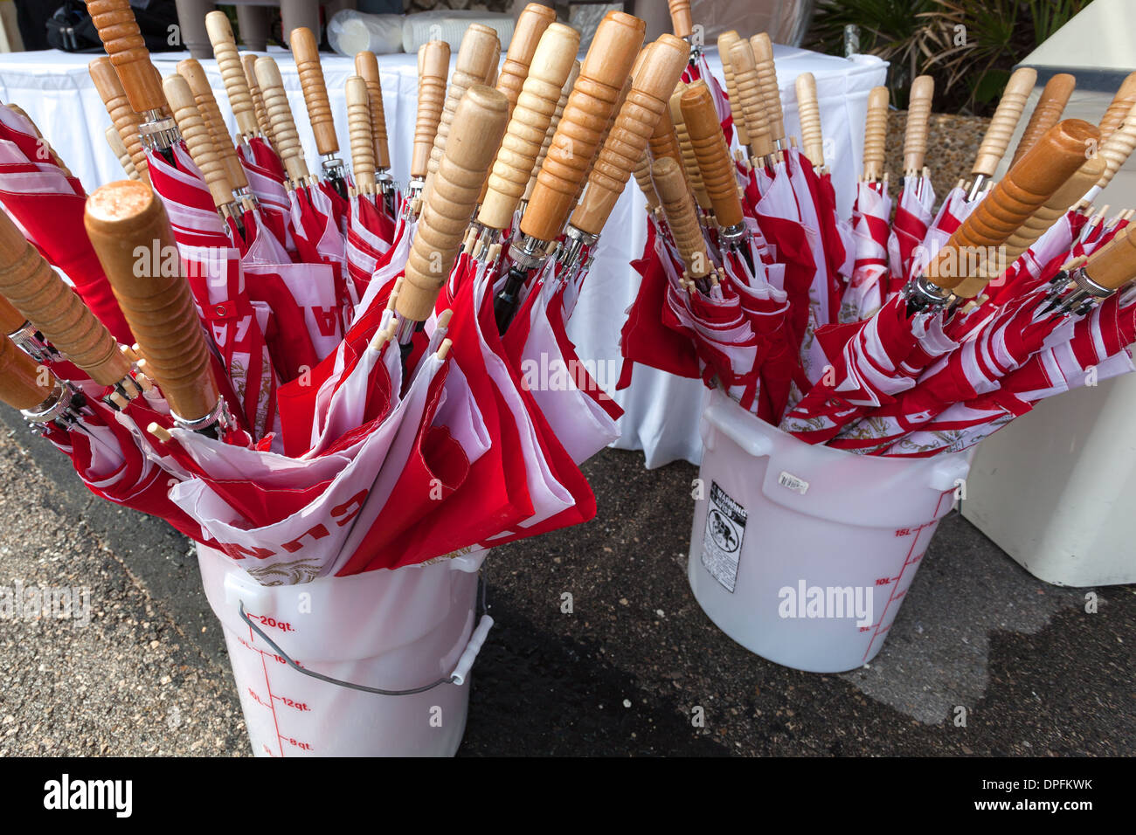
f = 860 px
Range to the white sticker label on bucket seen at 723,536, in millimetres? Use a full sentence. The camera is separated from the white sticker label on bucket seen at 723,536 by 1204 mm.
How far off is the turned wood handle seen at 152,293 from the white sticker label on bucket seen at 723,536, in millimetres? Use a full sentence. Measured point to point, the white sticker label on bucket seen at 723,536 and the turned wood handle seen at 152,293 are 863 mm apart.
I need to know: is the turned wood handle seen at 152,293 over 400 mm from the camera? Yes.
